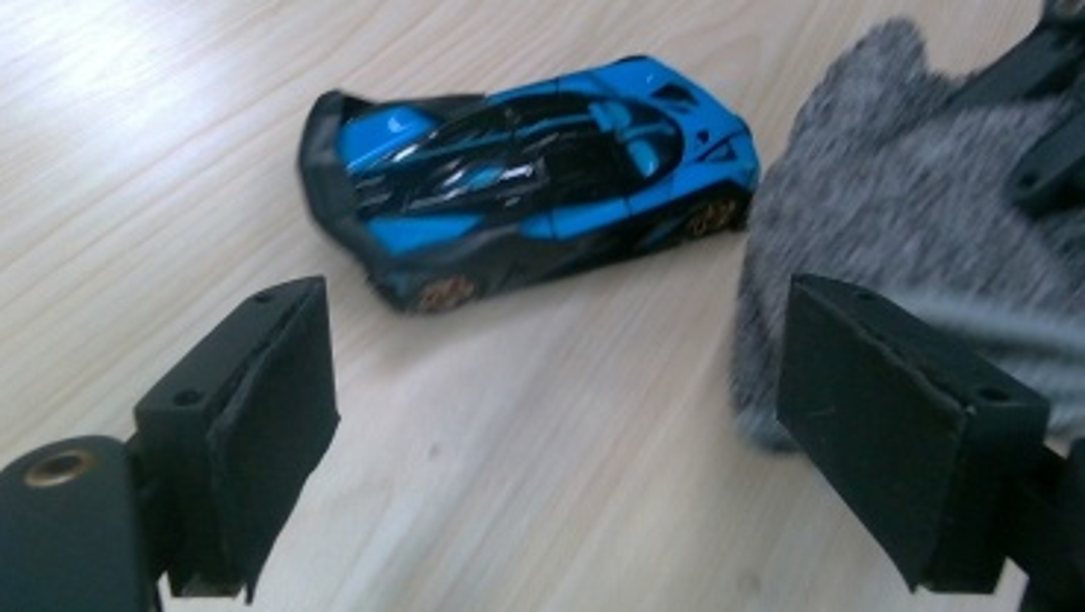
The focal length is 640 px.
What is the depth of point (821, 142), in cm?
16.9
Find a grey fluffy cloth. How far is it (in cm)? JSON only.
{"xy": [880, 213], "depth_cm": 14.9}
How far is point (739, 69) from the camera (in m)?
0.265
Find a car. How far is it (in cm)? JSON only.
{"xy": [483, 192], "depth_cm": 18.1}
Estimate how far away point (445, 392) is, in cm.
17.8
